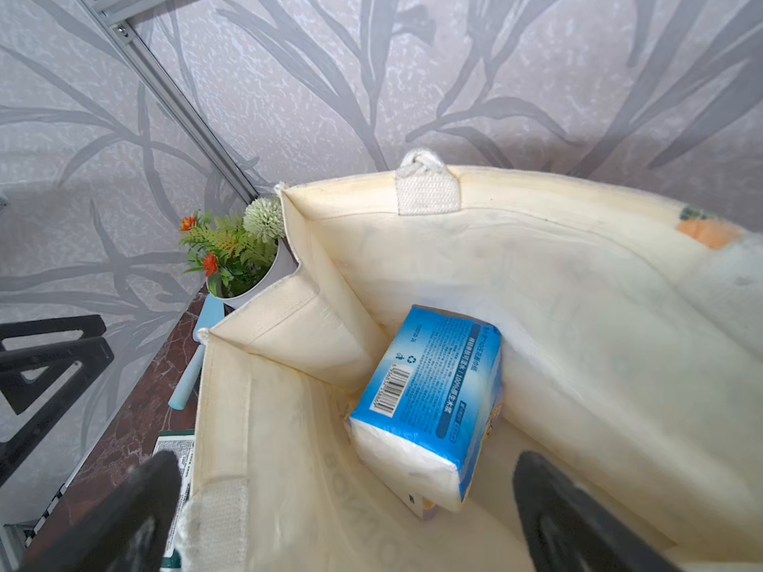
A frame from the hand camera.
If you swept your gaze across the photo from one side edge to the other, which edge, left or right, should you start from to reach the cream canvas bag at pixel (x=665, y=318) as early as possible?
1: right 2: left

1

Going by the picture, should the cream canvas bag at pixel (x=665, y=318) be shifted left or right to make it less off-centre?
1: right 2: left

2

